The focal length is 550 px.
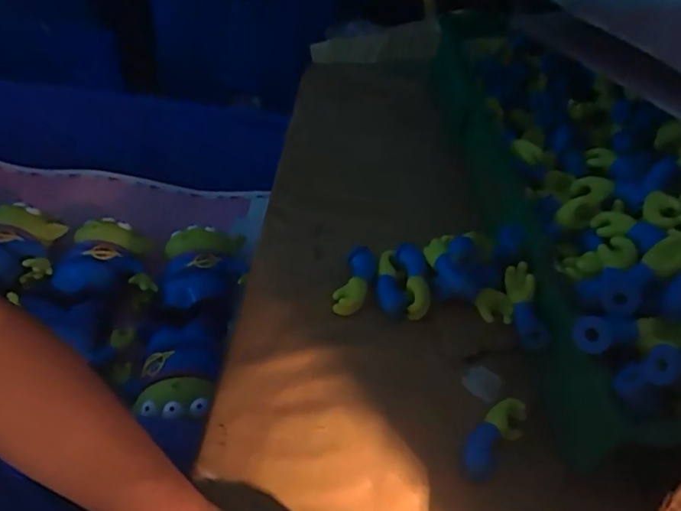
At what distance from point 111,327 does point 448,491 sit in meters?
0.439

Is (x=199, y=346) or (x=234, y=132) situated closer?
(x=199, y=346)

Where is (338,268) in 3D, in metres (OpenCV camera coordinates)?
(-0.002, 0.011, 0.496)

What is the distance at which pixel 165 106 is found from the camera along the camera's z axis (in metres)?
0.904

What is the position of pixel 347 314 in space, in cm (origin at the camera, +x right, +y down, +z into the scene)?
(0.6, 4.9, 44.8)

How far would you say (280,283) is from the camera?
0.490 m

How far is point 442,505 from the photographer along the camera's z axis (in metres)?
0.350

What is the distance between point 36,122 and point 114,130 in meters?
0.160

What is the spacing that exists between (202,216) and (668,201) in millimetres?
658

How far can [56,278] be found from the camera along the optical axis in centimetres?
67.1

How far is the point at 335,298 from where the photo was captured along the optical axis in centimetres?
45.9

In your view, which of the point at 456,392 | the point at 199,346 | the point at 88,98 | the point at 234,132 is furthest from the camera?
the point at 88,98

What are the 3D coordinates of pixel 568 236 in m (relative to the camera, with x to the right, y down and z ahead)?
(0.177, -0.015, 0.426)

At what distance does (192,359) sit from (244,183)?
1.123 feet

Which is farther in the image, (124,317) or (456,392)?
(124,317)

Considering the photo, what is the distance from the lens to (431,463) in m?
0.371

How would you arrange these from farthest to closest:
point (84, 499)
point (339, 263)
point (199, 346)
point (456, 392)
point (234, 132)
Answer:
1. point (234, 132)
2. point (199, 346)
3. point (339, 263)
4. point (456, 392)
5. point (84, 499)

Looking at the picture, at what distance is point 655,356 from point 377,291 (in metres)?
0.215

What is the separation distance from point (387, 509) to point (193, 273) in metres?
0.403

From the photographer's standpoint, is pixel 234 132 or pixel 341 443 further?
pixel 234 132

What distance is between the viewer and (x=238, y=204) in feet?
2.822

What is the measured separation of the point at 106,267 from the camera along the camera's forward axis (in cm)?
67.8

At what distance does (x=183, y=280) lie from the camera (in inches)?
25.95
